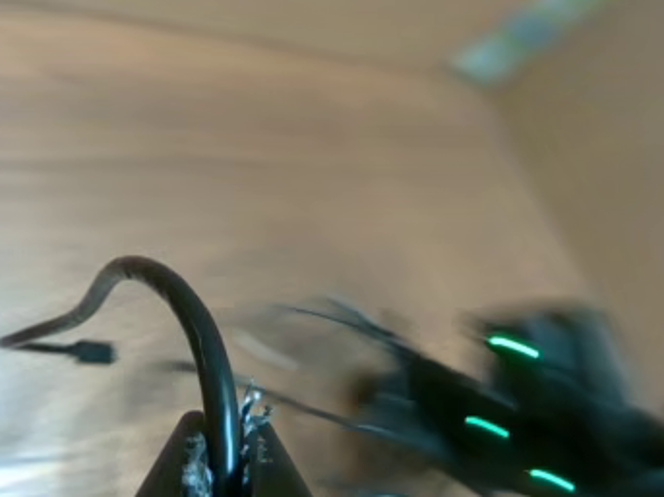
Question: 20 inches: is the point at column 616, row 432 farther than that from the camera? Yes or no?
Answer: No

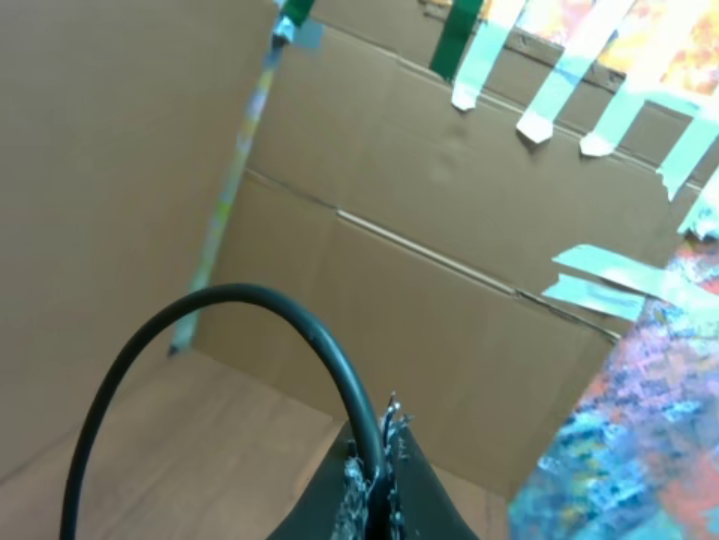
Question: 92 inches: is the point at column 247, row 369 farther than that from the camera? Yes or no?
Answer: No

